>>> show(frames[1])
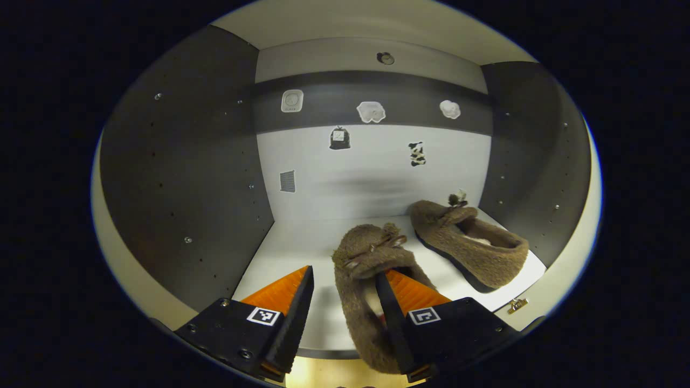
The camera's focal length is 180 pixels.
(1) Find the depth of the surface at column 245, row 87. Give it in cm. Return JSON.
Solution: {"estimate_cm": 19.2}
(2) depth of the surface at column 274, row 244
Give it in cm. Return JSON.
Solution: {"estimate_cm": 27.6}
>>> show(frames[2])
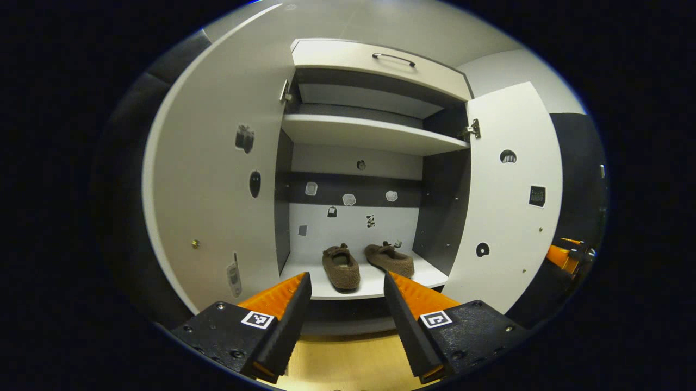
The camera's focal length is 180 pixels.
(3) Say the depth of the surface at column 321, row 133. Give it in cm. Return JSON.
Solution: {"estimate_cm": 41.1}
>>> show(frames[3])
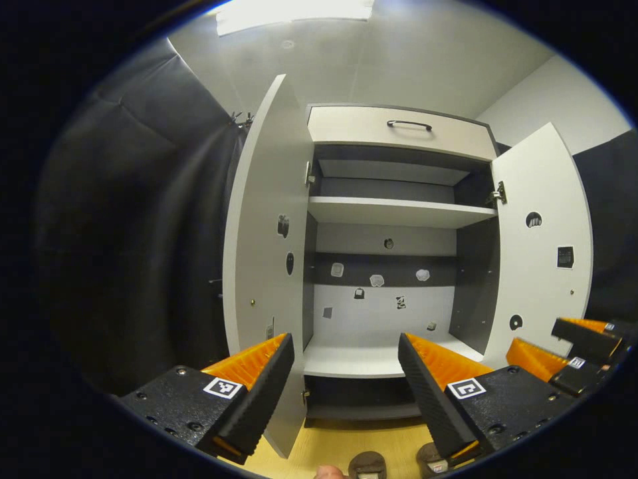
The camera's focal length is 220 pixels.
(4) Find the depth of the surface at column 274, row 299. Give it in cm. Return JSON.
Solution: {"estimate_cm": 29.6}
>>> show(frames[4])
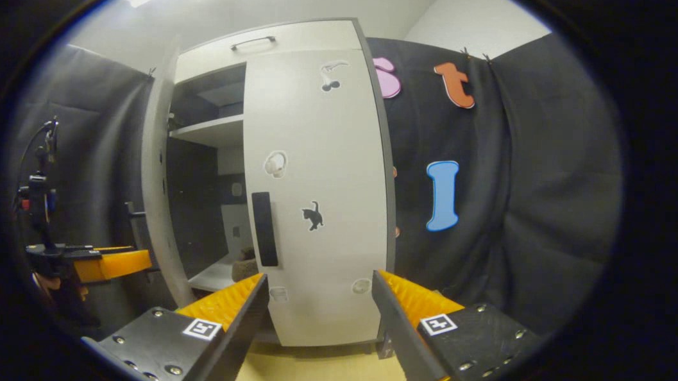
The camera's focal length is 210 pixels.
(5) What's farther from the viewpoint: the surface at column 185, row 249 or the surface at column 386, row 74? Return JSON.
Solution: {"estimate": "surface at column 386, row 74"}
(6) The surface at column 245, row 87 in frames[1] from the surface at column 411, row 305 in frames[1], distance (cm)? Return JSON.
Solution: {"estimate_cm": 36.2}
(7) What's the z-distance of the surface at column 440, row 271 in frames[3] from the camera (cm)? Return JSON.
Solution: {"estimate_cm": 62.9}
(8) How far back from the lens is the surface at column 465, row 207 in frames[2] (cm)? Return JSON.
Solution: {"estimate_cm": 39.5}
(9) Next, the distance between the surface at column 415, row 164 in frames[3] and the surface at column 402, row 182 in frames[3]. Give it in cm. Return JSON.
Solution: {"estimate_cm": 14.2}
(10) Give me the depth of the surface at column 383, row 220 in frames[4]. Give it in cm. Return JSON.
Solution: {"estimate_cm": 37.1}
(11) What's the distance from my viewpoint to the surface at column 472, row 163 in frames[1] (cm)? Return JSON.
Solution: {"estimate_cm": 29.8}
